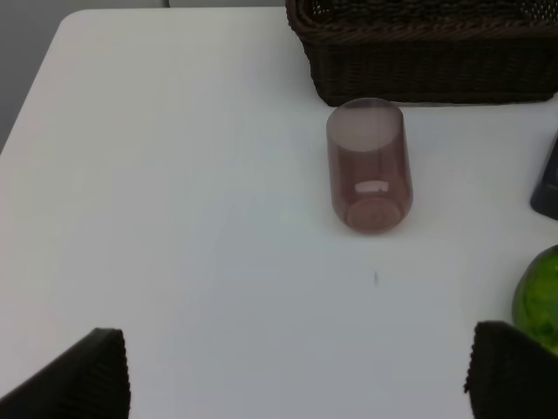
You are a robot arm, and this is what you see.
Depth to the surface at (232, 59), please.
56.9 centimetres.
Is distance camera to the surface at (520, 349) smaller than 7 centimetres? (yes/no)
No.
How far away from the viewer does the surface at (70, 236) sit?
42.9 centimetres.
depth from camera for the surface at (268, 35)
59.5 centimetres.
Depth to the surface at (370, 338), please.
37.0 centimetres.
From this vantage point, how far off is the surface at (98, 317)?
38.4 centimetres.
